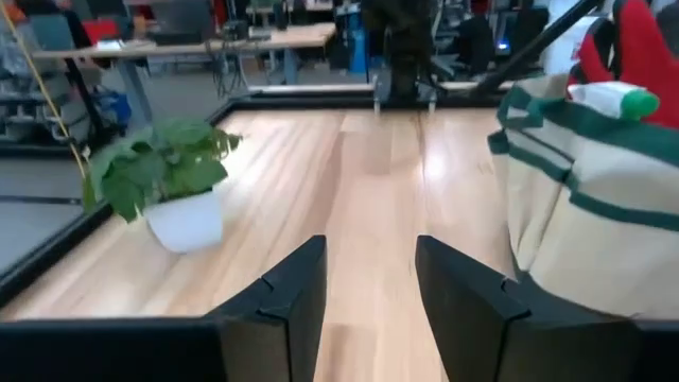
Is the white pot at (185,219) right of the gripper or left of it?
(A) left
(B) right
A
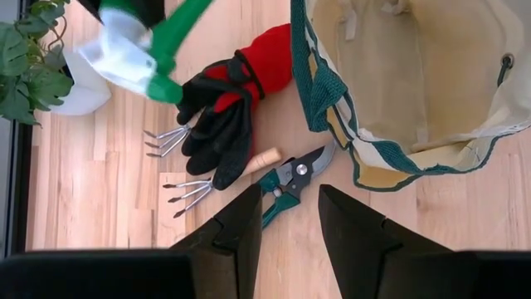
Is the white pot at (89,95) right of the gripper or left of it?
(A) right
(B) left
B
